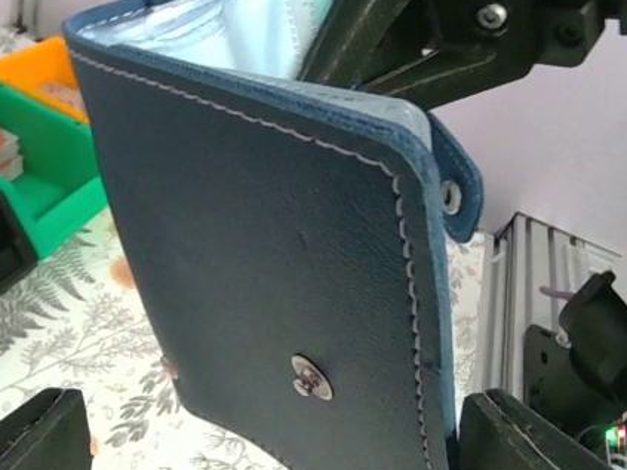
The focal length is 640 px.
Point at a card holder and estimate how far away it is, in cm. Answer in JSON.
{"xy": [289, 200], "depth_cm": 9.1}
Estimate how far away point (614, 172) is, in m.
0.758
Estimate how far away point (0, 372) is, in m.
0.462
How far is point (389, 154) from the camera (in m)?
0.077
